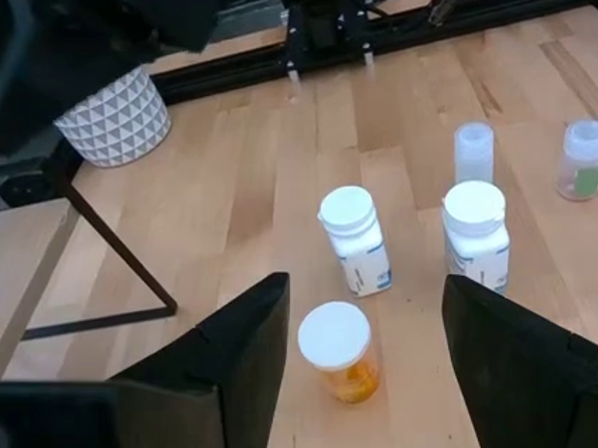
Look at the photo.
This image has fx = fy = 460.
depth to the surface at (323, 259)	16.4 inches
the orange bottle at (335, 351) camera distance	11.0 inches
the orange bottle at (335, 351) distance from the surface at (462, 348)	7.7 inches
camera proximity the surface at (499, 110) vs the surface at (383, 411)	the surface at (383, 411)
